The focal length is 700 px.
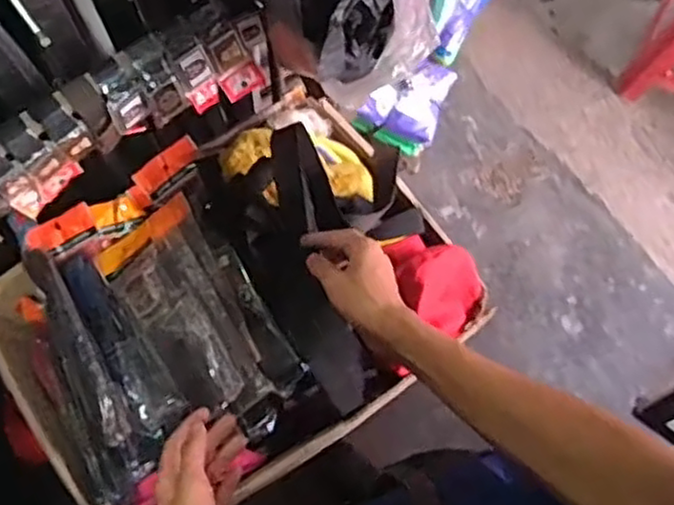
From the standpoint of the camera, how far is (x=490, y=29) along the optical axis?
169.0 cm

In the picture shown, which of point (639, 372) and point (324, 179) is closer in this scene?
point (324, 179)

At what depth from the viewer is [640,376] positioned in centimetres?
154.9

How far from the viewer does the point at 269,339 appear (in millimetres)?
780

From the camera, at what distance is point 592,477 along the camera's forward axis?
497 millimetres

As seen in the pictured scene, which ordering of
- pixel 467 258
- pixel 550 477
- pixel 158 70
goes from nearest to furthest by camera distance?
pixel 550 477
pixel 158 70
pixel 467 258

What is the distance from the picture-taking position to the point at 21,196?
0.780 meters

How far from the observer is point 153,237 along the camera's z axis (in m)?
0.816

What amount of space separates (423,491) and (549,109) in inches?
42.89

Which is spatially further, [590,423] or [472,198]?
[472,198]

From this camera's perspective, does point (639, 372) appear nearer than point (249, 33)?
No

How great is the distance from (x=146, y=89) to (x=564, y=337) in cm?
115.0

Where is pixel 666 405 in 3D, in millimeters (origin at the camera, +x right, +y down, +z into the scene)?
(487, 221, 1129)

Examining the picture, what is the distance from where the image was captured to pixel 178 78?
2.469 feet

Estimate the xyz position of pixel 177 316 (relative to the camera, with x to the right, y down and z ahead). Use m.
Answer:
(-0.183, 0.070, 0.792)

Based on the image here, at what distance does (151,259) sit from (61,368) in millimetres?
170

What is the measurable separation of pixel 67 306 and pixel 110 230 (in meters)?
0.118

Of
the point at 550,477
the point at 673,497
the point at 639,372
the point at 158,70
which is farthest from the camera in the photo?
the point at 639,372

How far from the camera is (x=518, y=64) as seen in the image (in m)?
1.733

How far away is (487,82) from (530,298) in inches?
20.33

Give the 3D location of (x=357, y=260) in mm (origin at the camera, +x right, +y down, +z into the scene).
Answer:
(16, 5, 661)

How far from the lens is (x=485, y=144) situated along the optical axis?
65.62 inches

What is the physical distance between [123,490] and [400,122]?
3.238 feet
